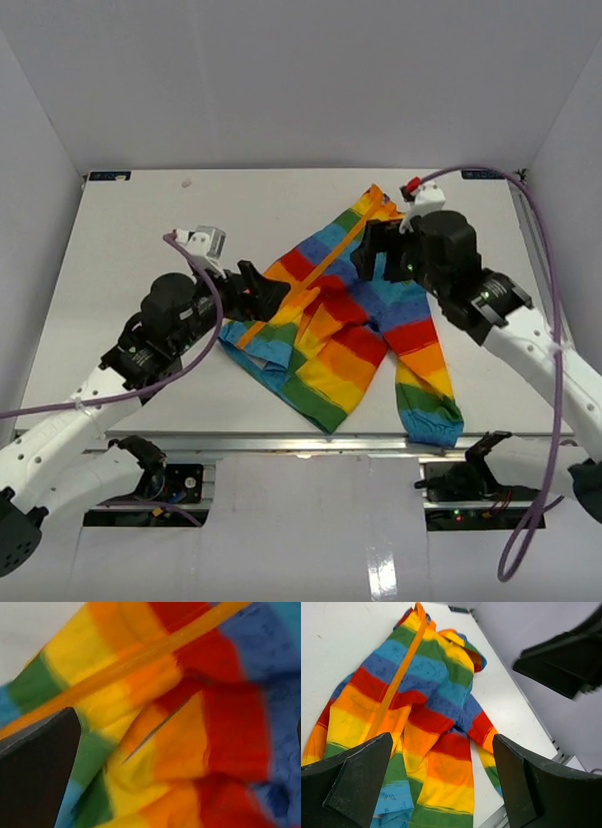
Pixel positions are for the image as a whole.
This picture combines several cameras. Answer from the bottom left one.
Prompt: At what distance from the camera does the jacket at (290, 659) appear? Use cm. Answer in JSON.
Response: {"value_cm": 33.3}

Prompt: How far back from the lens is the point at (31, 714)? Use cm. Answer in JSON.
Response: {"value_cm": 43.6}

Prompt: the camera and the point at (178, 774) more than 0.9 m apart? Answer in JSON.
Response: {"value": false}

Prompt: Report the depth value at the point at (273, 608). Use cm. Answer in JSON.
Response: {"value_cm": 35.9}

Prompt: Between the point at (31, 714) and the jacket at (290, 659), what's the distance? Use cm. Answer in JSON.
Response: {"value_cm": 26.0}

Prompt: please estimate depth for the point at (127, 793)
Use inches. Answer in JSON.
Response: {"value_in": 16.2}

